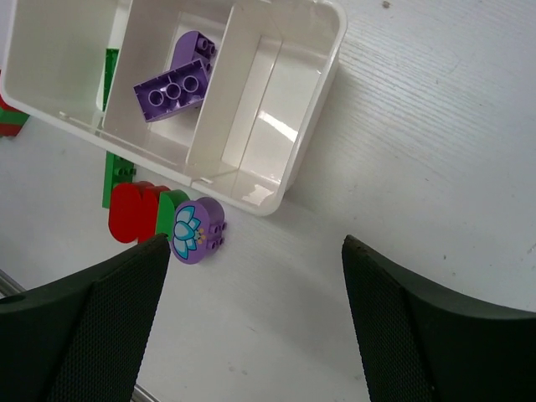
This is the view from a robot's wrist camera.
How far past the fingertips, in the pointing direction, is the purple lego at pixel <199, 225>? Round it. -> 10 cm.
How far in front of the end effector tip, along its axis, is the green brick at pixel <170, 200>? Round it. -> 12 cm.
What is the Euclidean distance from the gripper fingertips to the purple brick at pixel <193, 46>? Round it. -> 21 cm.
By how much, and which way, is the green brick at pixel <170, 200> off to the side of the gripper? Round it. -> Left 9 cm.
